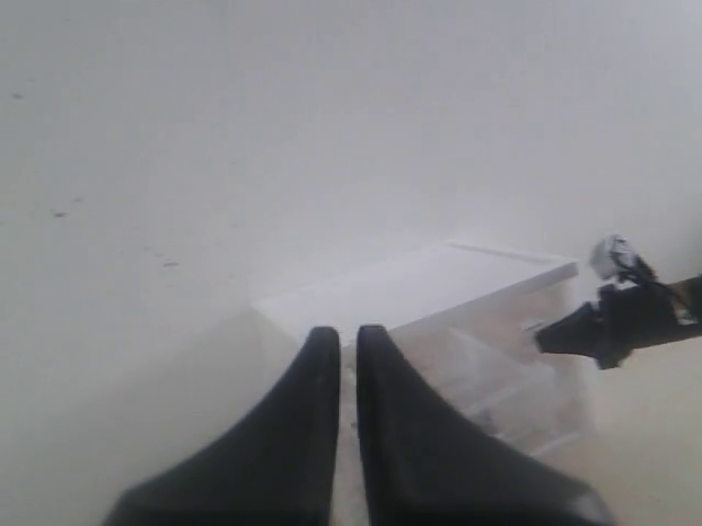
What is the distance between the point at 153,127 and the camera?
661 millimetres

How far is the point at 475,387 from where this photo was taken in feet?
2.176

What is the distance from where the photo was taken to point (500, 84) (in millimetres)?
849

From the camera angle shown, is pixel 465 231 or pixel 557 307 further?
pixel 465 231

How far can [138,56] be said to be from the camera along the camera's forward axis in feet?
2.120

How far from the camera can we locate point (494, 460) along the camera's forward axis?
6.1cm

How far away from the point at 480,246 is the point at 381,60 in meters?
0.318

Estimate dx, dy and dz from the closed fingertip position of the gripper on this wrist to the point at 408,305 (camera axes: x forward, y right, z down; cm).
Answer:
(49.9, 6.7, 4.5)

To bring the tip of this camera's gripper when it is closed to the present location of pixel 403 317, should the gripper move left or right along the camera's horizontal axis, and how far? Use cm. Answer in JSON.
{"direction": "right", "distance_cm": 5.7}

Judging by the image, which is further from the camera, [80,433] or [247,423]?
[80,433]

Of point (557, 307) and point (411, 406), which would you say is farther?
point (557, 307)

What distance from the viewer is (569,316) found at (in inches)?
24.88

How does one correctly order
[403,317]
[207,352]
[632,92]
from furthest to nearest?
1. [632,92]
2. [207,352]
3. [403,317]

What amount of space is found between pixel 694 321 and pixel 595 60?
0.542 m

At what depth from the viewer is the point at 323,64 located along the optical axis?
734 millimetres

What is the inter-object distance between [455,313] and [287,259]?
0.855ft

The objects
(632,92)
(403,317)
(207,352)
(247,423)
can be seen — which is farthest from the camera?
(632,92)

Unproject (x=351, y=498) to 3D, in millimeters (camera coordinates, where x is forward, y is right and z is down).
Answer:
(609, 3, 291)

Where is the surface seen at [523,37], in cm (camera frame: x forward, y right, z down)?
(85.5, 27.4, -31.6)

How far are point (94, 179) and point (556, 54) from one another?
28.29 inches

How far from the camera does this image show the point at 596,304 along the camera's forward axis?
62.5cm

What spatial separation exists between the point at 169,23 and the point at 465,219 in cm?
50.0

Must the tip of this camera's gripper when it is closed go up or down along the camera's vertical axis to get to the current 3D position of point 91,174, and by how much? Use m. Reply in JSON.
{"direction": "up", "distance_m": 0.107}

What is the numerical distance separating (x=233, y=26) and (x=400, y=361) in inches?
26.52

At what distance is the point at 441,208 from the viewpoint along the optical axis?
2.726 feet

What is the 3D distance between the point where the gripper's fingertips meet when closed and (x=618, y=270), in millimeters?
512

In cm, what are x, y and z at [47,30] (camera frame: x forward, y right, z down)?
(60.9, -33.6, -23.3)
